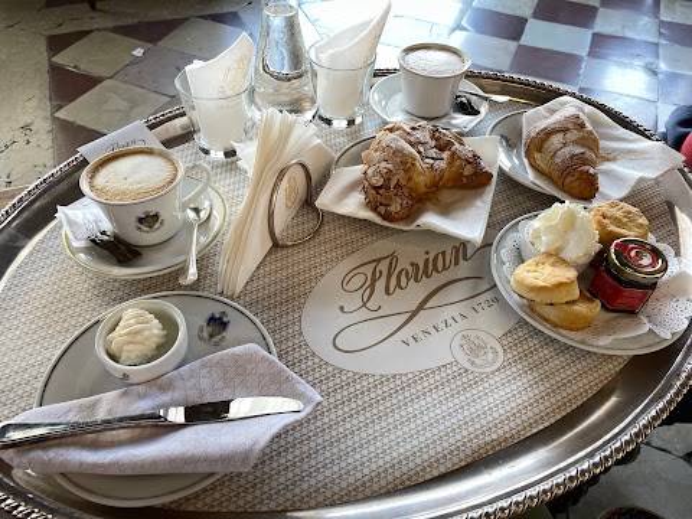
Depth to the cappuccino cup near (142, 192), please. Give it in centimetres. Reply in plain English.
About 84.3cm.
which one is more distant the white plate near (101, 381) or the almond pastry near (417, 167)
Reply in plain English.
the almond pastry
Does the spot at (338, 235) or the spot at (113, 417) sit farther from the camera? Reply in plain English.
Looks like the spot at (338, 235).
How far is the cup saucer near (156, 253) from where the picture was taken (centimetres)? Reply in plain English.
I'd say 86.5cm.
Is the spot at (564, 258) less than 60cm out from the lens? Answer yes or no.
no
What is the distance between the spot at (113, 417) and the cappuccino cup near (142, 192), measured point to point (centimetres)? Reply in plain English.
approx 21.7cm
